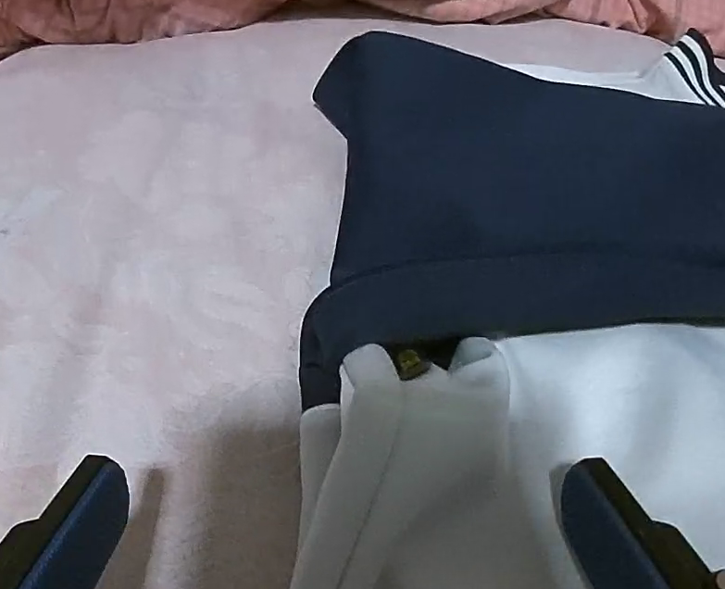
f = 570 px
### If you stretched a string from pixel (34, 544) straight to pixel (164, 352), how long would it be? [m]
~0.093 m

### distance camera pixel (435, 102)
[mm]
~241 mm

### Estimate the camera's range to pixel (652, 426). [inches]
~4.9 in

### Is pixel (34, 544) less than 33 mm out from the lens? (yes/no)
no

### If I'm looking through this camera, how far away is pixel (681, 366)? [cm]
~13.6 cm

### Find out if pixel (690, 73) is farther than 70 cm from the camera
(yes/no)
no

